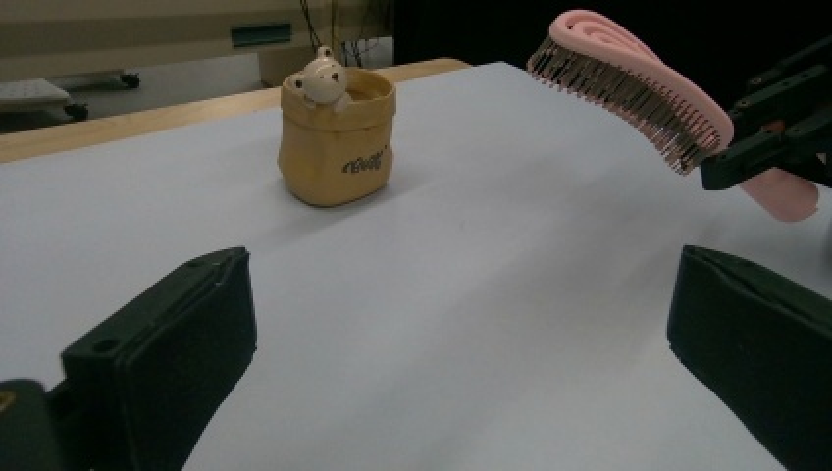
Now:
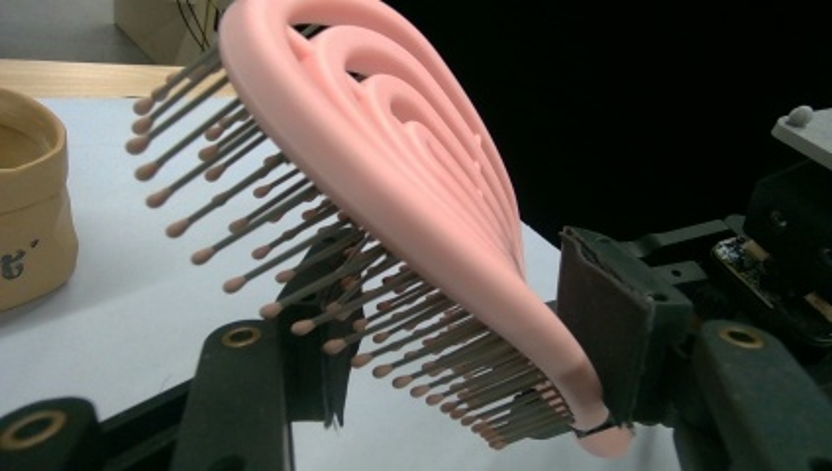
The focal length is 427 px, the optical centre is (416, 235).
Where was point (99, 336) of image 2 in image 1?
[415, 206]
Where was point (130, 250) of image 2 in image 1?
[406, 167]
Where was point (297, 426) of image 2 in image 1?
[547, 244]
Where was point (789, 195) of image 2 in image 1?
out of view
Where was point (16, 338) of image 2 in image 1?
[378, 207]
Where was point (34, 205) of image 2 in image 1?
[387, 122]
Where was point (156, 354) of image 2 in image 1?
[449, 213]
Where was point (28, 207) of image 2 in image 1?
[386, 123]
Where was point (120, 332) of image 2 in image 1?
[425, 204]
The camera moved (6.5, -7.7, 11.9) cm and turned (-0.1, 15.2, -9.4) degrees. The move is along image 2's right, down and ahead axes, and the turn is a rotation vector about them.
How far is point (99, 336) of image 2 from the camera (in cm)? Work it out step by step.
Same point in image 1: (415, 206)
Lens distortion: small
Without the rotation = (415, 206) rotated by (0.1, -15.2, 9.4) degrees = (305, 195)
Parallax in x = 305 - 99 = 206 px
Pixels from centre = 305 - 416 = -111 px
Depth = (focal length * move right - pixels from centre * move ahead) / parallax = (427 * 6.5 - (-111) * 11.9) / 206 = (2775.5 - (-1320.9)) / 206 = 4096.4 / 206 = 19.9 cm
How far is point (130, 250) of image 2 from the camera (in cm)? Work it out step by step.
Same point in image 1: (406, 167)
Lens distortion: small
Without the rotation = (406, 167) rotated by (0.1, -15.2, 9.4) degrees = (302, 153)
Parallax in x = 302 - 130 = 172 px
Pixels from centre = 302 - 416 = -114 px
Depth = (focal length * move right - pixels from centre * move ahead) / parallax = (427 * 6.5 - (-114) * 11.9) / 172 = (2775.5 - (-1356.6)) / 172 = 4132.1 / 172 = 24.0 cm
